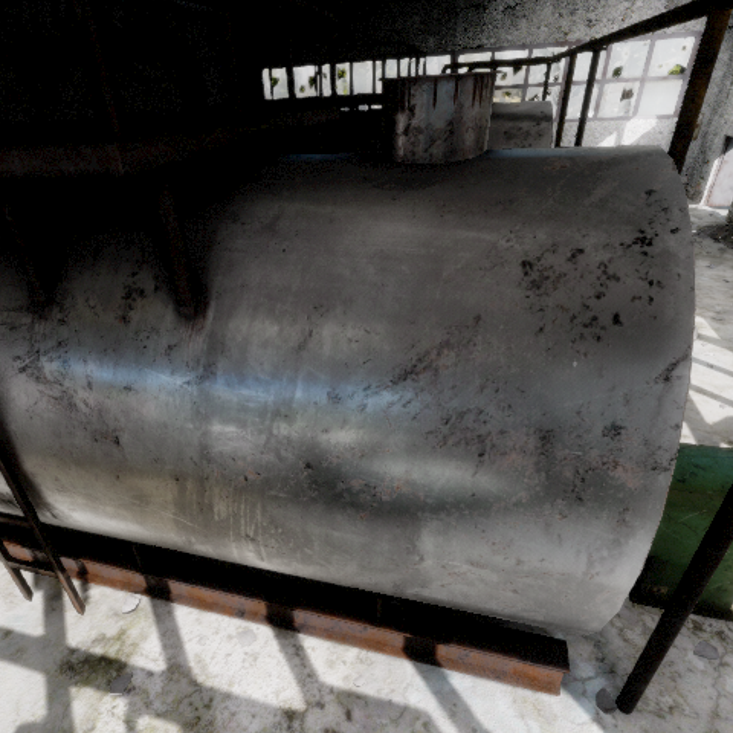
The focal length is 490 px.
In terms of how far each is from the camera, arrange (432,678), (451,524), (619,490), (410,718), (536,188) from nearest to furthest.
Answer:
(619,490) → (451,524) → (536,188) → (410,718) → (432,678)

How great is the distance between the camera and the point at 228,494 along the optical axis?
9.94 feet

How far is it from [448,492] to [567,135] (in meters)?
21.3

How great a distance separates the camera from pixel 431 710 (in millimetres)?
3685

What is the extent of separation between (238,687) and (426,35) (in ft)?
72.7

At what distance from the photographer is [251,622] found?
4.31m

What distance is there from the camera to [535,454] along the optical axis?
2543 millimetres

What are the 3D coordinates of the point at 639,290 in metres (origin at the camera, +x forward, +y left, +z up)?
(2.54, -1.31, 0.35)

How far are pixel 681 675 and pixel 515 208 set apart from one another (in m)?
3.99

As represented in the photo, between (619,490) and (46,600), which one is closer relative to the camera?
(619,490)

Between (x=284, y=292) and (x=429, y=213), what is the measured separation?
950 millimetres

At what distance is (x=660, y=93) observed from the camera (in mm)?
60182

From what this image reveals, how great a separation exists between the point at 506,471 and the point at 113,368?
243 centimetres

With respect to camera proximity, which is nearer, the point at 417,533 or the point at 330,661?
the point at 417,533

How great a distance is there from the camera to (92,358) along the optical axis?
302cm

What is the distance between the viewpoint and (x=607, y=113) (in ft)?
129

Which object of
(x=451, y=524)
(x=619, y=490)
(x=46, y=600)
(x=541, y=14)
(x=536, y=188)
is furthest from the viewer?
(x=541, y=14)

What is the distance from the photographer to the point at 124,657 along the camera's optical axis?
3.97m

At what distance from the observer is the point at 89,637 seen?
4120mm

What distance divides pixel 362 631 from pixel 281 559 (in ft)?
4.38

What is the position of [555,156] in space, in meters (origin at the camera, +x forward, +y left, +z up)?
(3.27, -1.14, 1.27)

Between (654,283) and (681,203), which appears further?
(681,203)

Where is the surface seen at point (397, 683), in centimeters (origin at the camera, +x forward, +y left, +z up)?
(386, -25, -264)
